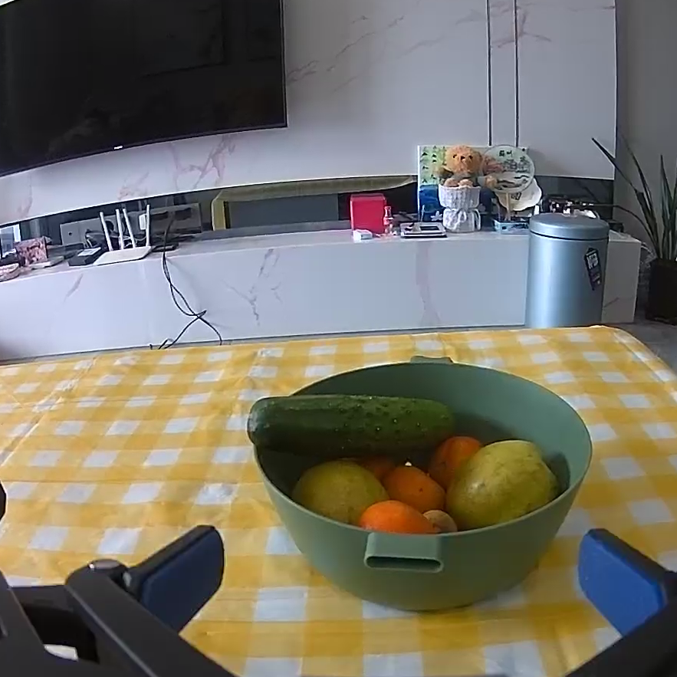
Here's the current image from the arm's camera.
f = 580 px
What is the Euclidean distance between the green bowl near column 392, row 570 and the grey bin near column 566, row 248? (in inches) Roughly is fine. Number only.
60
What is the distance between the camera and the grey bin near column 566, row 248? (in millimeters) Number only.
1593
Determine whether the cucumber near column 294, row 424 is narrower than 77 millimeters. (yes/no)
Yes
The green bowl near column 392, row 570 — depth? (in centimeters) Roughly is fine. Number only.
24
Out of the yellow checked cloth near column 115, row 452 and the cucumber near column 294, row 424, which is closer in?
cucumber
